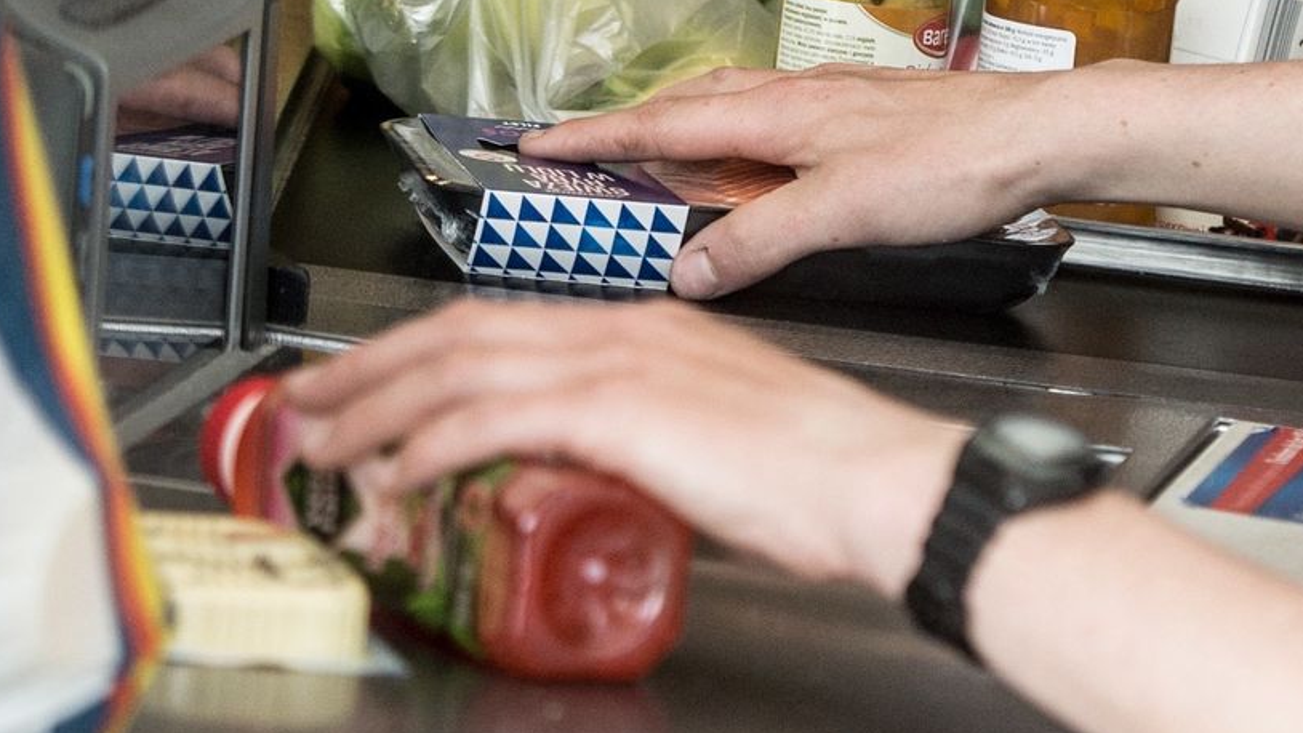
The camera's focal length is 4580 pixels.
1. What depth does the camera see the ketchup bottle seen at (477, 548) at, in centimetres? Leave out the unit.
142
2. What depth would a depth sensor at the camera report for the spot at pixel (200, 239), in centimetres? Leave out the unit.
166
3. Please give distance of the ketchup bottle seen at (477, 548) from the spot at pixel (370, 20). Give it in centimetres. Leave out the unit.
50
